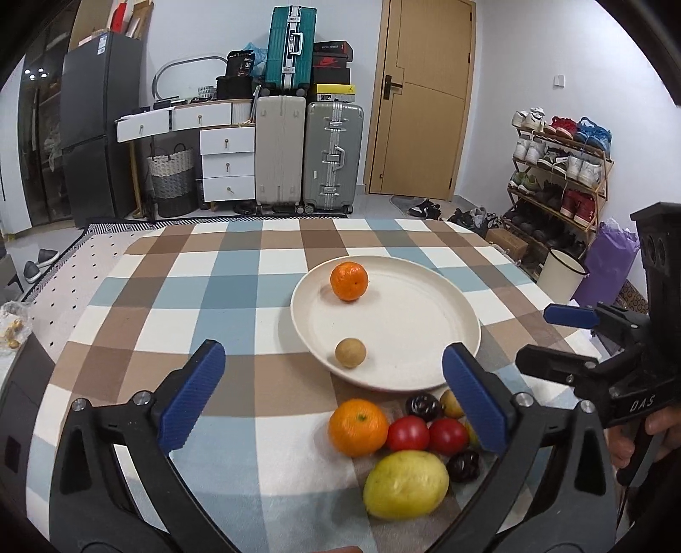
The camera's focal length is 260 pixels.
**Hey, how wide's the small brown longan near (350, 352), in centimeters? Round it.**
3 centimeters

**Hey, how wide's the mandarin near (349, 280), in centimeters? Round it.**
5 centimeters

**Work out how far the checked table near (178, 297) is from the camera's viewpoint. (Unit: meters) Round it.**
0.34 meters

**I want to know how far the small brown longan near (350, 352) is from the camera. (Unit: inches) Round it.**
10 inches

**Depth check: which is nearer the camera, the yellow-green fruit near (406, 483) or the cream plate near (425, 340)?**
the yellow-green fruit

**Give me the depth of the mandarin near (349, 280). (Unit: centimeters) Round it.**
35 centimeters

